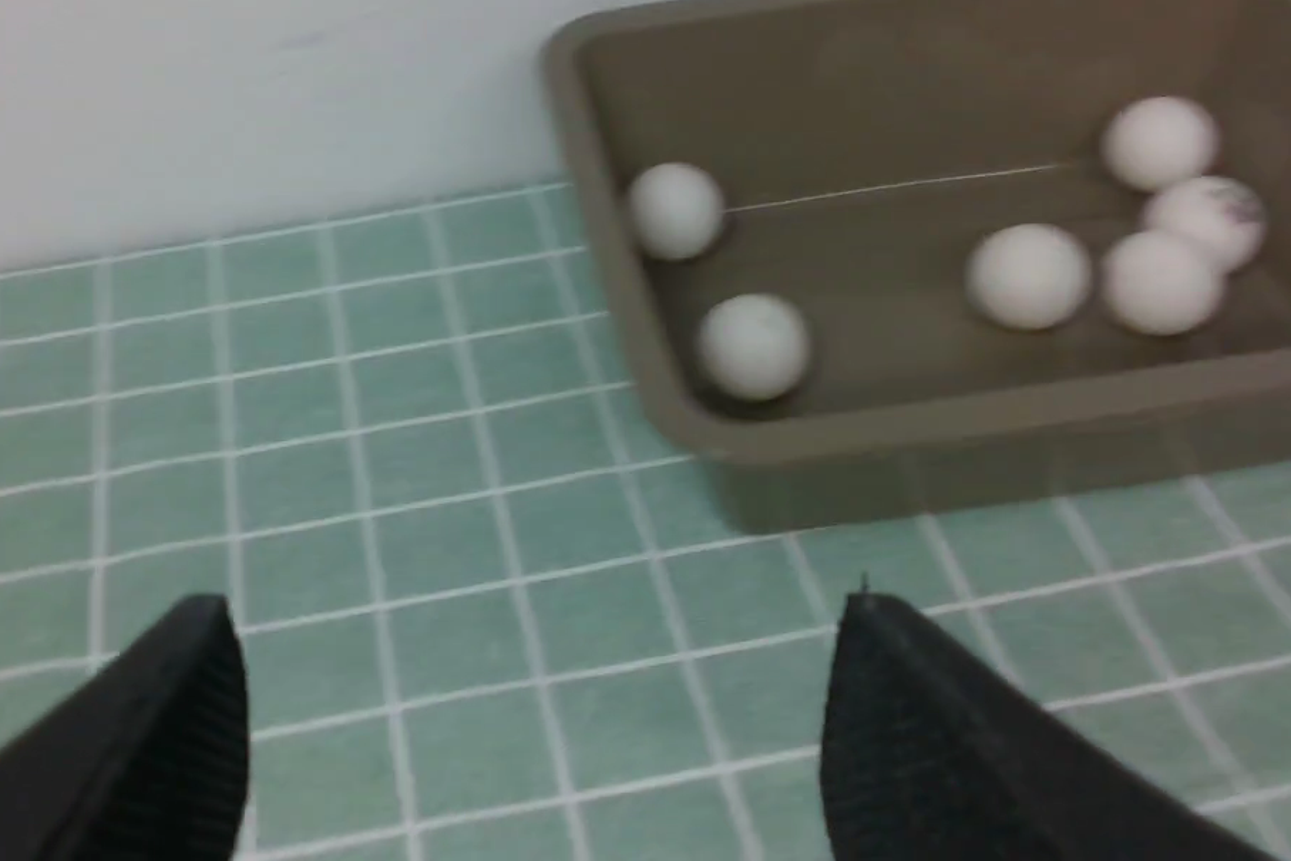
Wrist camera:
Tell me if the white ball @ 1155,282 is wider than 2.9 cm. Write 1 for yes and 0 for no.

1

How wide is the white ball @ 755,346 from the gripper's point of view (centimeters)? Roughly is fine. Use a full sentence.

The breadth of the white ball @ 755,346 is about 4 cm.

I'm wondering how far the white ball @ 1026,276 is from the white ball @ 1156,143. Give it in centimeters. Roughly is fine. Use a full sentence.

The white ball @ 1156,143 and the white ball @ 1026,276 are 9 cm apart.

